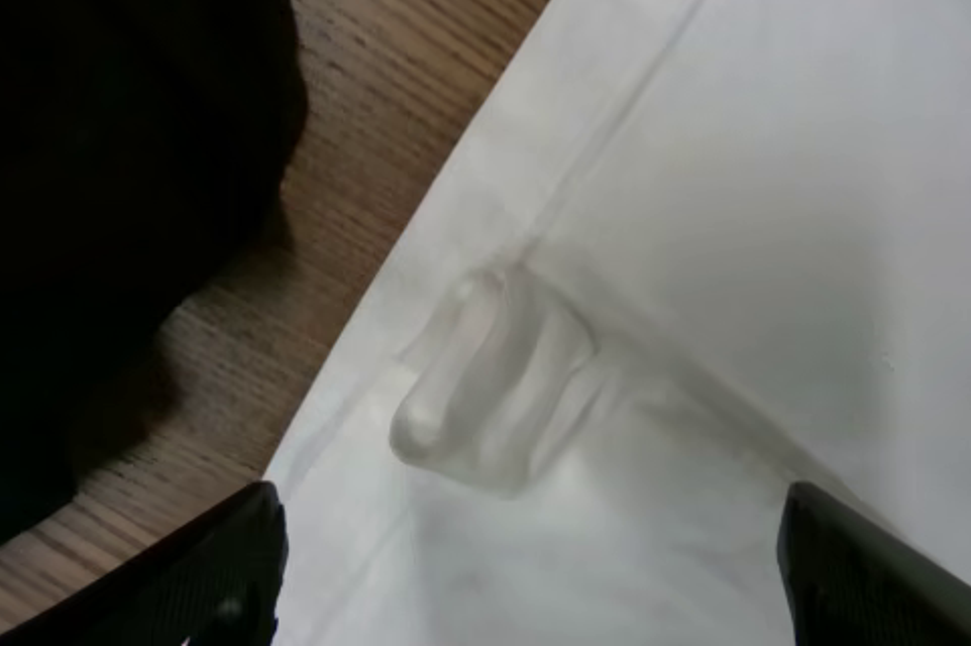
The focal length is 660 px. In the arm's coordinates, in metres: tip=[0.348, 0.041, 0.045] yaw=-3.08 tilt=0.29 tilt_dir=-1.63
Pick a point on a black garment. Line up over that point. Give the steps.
Black garment: at (99, 110)
Going straight down, the gripper lands at: (525, 389)
Offset right in the picture ≈ -0.075 m
Offset up in the picture ≈ 0.059 m
Picture right, in the arm's axes = (cos(yaw), sin(yaw)) = (cos(-3.08), sin(-3.08)) = (-0.998, -0.062)
Picture up, in the arm's axes = (-sin(yaw), cos(yaw)) = (0.062, -0.998)
Move = offset right * picture right + offset up * picture up = -0.075 * (-0.998, -0.062) + 0.059 * (0.062, -0.998) = (0.079, -0.054) m
Target = tip + move = (0.348, 0.041) + (0.079, -0.054) = (0.427, -0.013) m
Length of the move = sqrt(0.079^2 + (-0.054)^2) = 0.096 m
Lined up already (within 0.02 m)? 0.096 >= 0.02, so no
